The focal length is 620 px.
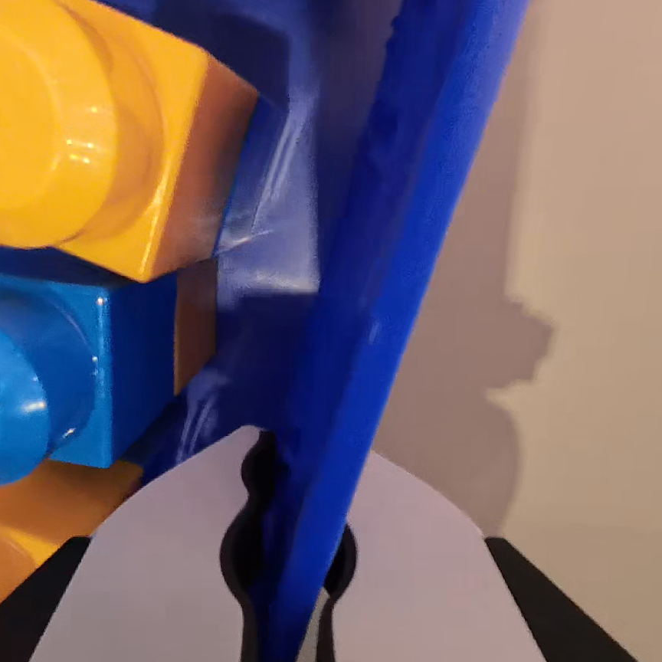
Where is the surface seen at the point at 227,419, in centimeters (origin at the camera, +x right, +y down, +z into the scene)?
(-3.0, 2.7, 17.1)

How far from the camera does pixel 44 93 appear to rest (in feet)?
0.269

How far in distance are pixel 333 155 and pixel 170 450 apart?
0.280 ft

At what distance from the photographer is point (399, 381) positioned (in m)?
0.176

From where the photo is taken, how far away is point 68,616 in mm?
74

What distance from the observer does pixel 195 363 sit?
14.9 cm

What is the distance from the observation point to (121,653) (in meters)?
0.068

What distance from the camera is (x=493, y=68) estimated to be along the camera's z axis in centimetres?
7.5

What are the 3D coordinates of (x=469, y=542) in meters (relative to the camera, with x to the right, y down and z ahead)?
(0.021, 0.033, 0.092)

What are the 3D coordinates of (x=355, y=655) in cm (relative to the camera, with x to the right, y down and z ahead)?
(0.3, 4.1, 7.0)

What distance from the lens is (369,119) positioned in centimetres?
14.5

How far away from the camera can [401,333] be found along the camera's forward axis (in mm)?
79

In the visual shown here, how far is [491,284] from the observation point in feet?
0.556
